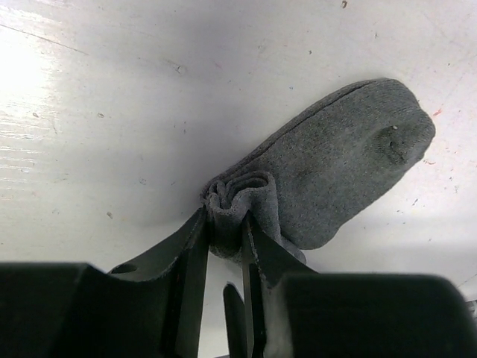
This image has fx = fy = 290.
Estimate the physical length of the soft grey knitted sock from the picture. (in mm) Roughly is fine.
Physically, the soft grey knitted sock is about 136 mm in length.
